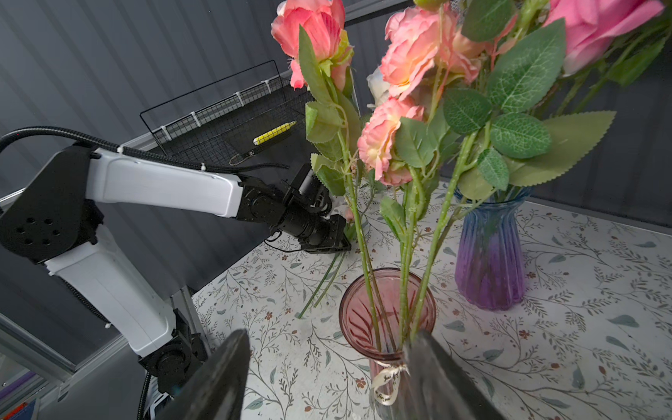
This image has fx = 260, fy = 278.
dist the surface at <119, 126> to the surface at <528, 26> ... 0.73 metres.
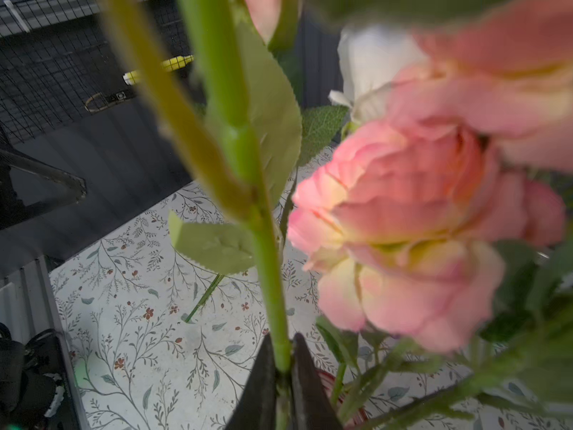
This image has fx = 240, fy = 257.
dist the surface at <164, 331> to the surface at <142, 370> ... 0.06 metres.
